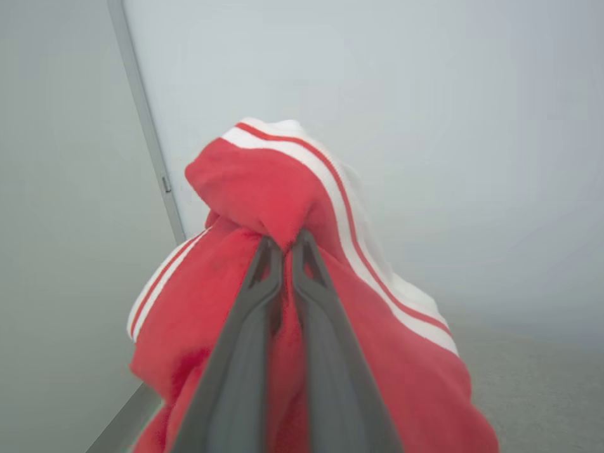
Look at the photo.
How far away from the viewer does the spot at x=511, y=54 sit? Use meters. Its depth is about 0.387 m.
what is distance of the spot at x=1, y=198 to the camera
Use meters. That's 0.391 m.
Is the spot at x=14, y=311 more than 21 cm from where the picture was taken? Yes
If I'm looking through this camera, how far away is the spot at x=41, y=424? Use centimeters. I'd estimate 46.5 cm.
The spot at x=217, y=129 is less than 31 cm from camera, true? No
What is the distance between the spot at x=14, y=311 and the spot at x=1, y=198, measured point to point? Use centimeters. 15.8 cm
